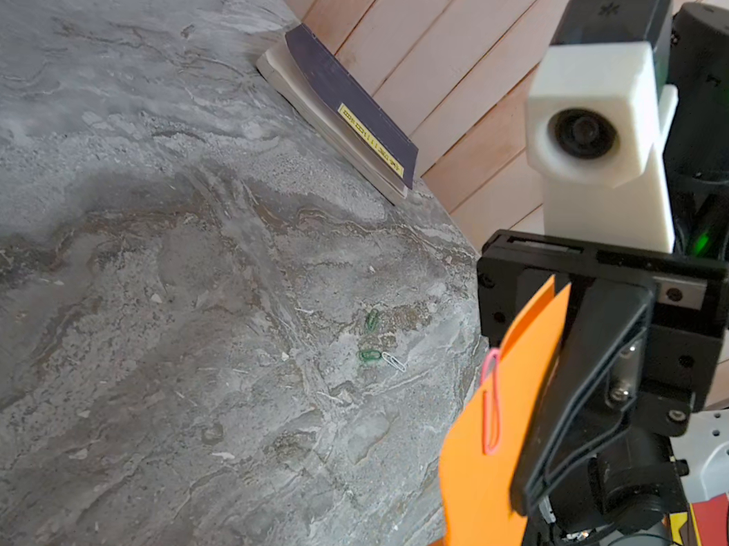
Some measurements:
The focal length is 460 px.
**Question:** Give an estimate of the distance between the surface at <483, 141> and the pink paperclip seen at <490, 402>. Report lengths in cm.
**Answer:** In the real scene, the surface at <483, 141> and the pink paperclip seen at <490, 402> are separated by 56.9 centimetres, point to point.

**Question:** checking depth order, the surface at <299, 140> or the sheet seen at <483, 478> nearer the camera?
**Answer:** The nearer to the camera, of the surface at <299, 140> and the sheet seen at <483, 478>, is the sheet seen at <483, 478>.

**Question:** Quick one: the surface at <325, 543> nearer the lens than the pink paperclip seen at <490, 402>? Return a boolean.
**Answer:** false

